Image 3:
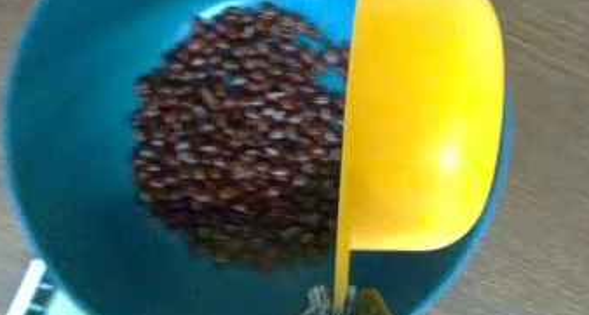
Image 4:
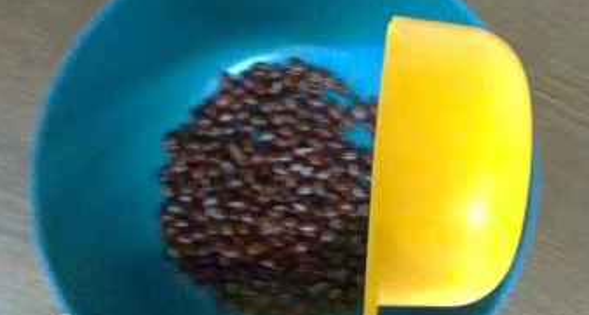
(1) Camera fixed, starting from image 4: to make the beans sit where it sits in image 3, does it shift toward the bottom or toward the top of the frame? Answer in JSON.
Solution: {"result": "toward the top"}
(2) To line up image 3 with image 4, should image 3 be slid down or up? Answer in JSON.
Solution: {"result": "down"}
